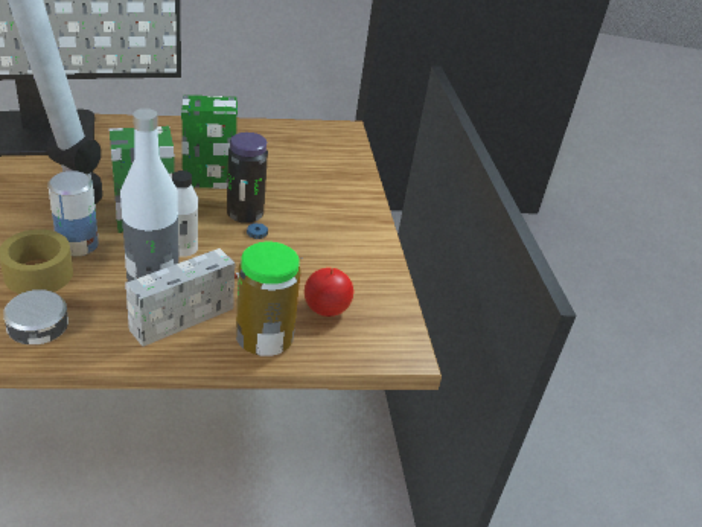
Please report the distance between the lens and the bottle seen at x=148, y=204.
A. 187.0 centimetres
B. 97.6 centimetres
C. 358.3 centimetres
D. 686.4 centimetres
B.
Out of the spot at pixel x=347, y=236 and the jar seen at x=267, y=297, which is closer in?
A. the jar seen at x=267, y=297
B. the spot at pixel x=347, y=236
A.
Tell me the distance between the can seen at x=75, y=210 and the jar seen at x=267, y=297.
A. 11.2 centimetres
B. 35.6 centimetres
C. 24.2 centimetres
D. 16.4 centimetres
B.
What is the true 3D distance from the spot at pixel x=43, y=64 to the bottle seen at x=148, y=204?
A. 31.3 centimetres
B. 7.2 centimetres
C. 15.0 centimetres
A.
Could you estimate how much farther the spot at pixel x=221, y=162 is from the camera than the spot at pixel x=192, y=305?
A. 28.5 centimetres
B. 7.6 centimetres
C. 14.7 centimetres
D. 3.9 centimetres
A.
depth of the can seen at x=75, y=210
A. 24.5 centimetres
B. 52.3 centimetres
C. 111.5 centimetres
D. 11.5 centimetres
C.
